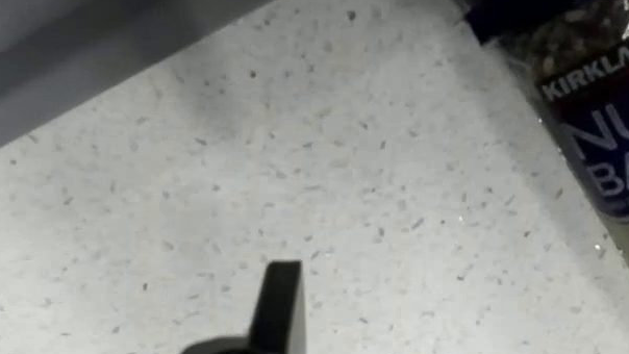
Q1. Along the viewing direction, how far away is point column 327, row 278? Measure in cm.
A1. 23.9 cm

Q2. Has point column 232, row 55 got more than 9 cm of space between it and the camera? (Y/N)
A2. Y

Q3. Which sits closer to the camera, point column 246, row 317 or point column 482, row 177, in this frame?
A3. Point column 482, row 177

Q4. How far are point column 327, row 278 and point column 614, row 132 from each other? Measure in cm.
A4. 9.9 cm

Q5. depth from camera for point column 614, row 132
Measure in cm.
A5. 18.3 cm

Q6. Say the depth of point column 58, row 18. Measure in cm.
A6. 20.8 cm

